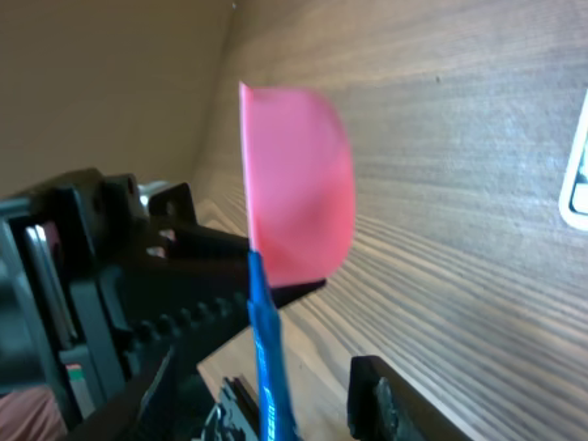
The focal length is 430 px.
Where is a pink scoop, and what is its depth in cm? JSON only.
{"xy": [295, 145], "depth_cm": 13.4}
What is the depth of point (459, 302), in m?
0.27
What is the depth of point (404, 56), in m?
0.36
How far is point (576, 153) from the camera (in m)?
0.21
